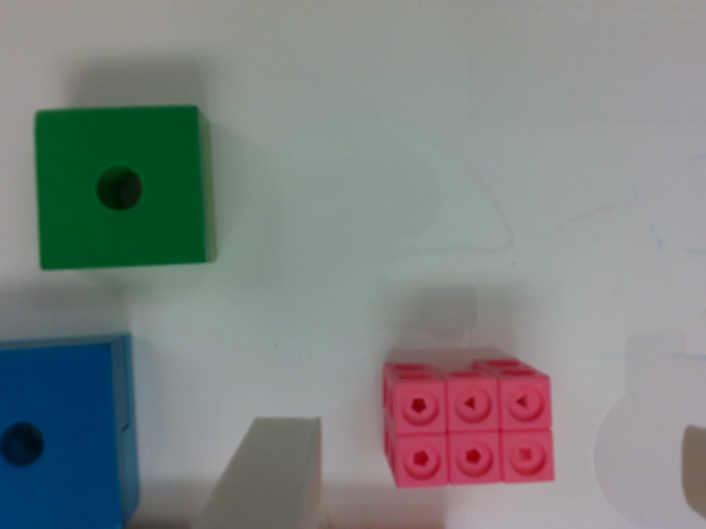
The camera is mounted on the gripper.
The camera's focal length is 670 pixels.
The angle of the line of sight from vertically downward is 3 degrees.
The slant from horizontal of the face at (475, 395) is 9 degrees.
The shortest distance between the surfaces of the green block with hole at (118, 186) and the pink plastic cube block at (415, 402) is 8.1 centimeters.
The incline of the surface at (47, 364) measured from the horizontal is 2 degrees.
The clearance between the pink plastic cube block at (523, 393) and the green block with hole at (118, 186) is 11.7 centimeters.
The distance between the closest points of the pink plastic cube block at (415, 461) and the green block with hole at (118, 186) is 9.4 centimeters.
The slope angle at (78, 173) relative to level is 1 degree.
